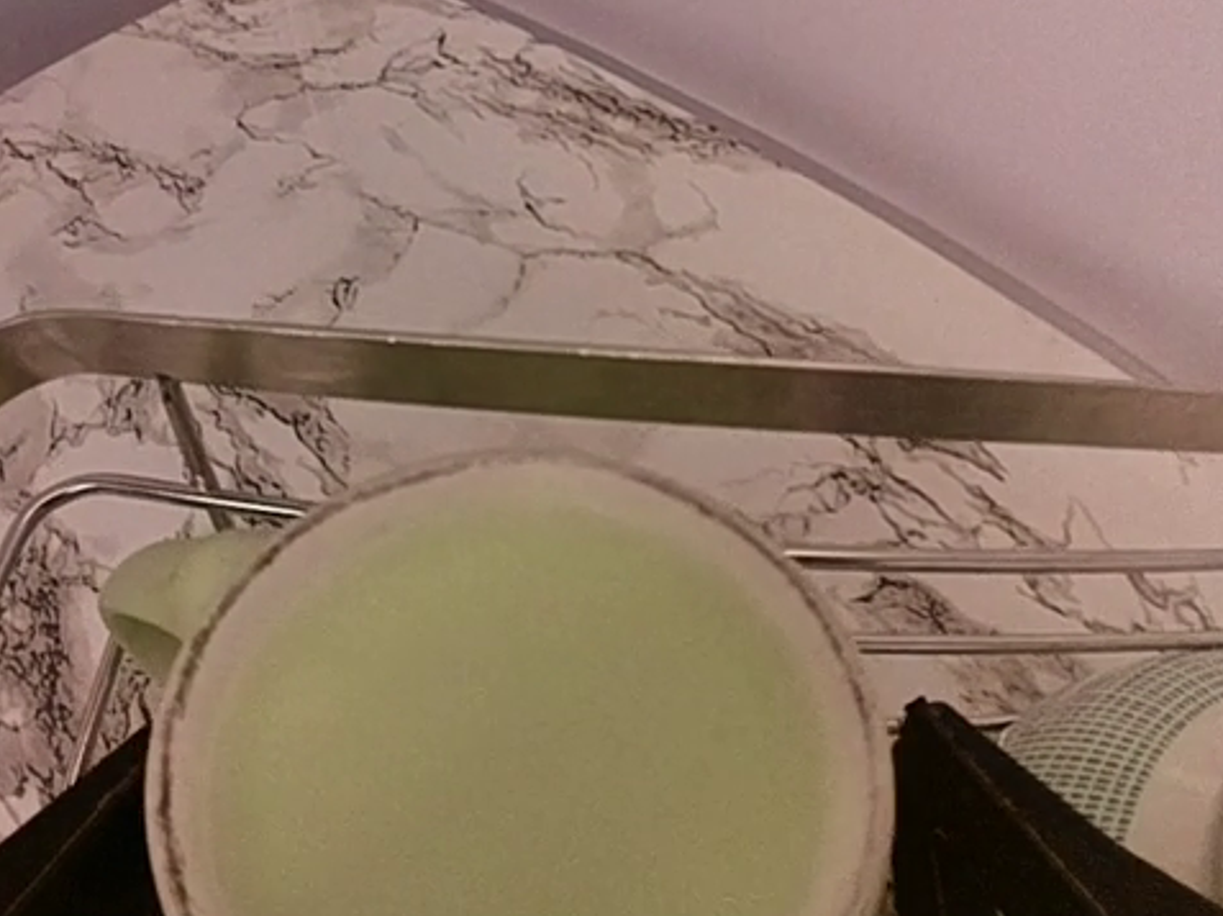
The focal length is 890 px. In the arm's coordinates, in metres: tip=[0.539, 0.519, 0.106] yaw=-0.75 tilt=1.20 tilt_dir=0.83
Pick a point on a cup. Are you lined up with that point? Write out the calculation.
Cup: at (511, 714)
Going straight down, the gripper lands at: (537, 780)
Error right in the picture: about -0.001 m
Error up in the picture: about -0.004 m
Picture right, in the arm's axes = (cos(yaw), sin(yaw)) = (cos(-0.75), sin(-0.75)) = (0.732, -0.682)
Picture up, in the arm's axes = (-sin(yaw), cos(yaw)) = (0.682, 0.732)
Move = error right * picture right + error up * picture up = -0.001 * (0.732, -0.682) + (-0.004) * (0.682, 0.732) = (-0.003, -0.002) m
Target = tip + move = (0.539, 0.519) + (-0.003, -0.002) = (0.536, 0.517) m
Distance to move = sqrt((-0.003)^2 + (-0.002)^2) = 0.004 m
Lined up (within 0.02 m)? 0.004 < 0.02, so yes
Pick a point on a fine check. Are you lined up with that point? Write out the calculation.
Fine check: at (1152, 750)
Going straight down, the gripper lands at: (537, 780)
Error right in the picture: about 0.099 m
Error up in the picture: about -0.004 m
Picture right, in the arm's axes = (cos(yaw), sin(yaw)) = (cos(-0.75), sin(-0.75)) = (0.732, -0.682)
Picture up, in the arm's axes = (-sin(yaw), cos(yaw)) = (0.682, 0.732)
Move = error right * picture right + error up * picture up = 0.099 * (0.732, -0.682) + (-0.004) * (0.682, 0.732) = (0.070, -0.070) m
Target = tip + move = (0.539, 0.519) + (0.070, -0.070) = (0.609, 0.449) m
Distance to move = sqrt(0.070^2 + (-0.070)^2) = 0.099 m
Lined up (within 0.02 m)? 0.099 >= 0.02, so no
